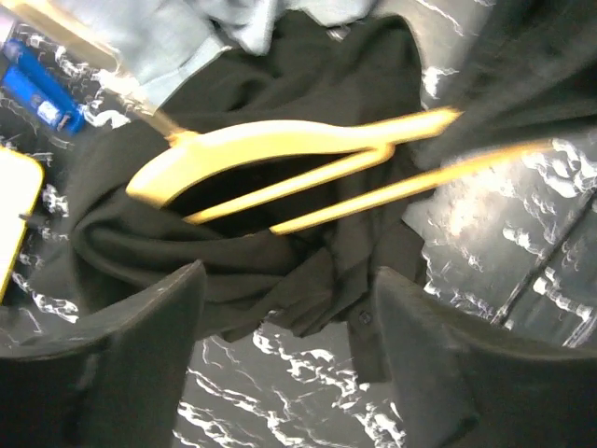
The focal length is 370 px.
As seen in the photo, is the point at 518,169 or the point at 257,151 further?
the point at 518,169

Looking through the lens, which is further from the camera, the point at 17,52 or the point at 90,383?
the point at 17,52

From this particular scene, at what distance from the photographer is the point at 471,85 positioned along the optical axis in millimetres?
157

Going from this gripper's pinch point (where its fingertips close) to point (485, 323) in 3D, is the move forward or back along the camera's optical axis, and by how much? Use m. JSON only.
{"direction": "back", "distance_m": 0.063}

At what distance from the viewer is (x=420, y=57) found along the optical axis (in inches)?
14.90

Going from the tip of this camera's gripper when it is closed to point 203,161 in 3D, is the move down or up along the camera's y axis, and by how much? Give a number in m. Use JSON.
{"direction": "up", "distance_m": 0.048}

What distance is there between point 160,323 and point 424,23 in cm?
39.9

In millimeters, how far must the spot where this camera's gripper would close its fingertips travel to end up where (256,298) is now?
95

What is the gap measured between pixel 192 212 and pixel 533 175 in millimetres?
341

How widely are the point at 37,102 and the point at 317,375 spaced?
47.8 cm

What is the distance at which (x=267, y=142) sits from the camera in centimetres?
15.3

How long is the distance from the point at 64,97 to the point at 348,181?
0.396m

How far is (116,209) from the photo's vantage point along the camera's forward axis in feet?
0.587

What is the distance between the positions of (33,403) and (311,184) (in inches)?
6.13

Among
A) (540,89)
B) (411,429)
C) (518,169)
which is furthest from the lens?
(518,169)

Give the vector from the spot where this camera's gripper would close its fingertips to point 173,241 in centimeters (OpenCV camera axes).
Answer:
(-6.2, -1.1, 4.8)

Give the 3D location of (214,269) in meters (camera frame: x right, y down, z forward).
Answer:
(-0.045, 0.024, 0.211)

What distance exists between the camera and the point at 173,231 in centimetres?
19.6

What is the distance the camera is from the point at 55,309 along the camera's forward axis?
0.521 meters

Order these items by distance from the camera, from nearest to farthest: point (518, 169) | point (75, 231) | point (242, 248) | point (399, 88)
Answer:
point (75, 231)
point (242, 248)
point (399, 88)
point (518, 169)

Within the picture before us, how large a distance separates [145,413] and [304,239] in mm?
196

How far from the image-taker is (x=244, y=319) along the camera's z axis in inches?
9.26

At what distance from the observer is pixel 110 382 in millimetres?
75

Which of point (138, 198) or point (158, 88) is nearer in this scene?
point (138, 198)

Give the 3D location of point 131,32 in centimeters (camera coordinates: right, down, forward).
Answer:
(-18.7, -22.7, 42.2)

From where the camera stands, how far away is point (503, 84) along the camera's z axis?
0.139 meters

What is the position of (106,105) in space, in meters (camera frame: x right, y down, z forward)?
(-0.237, -0.155, 0.466)
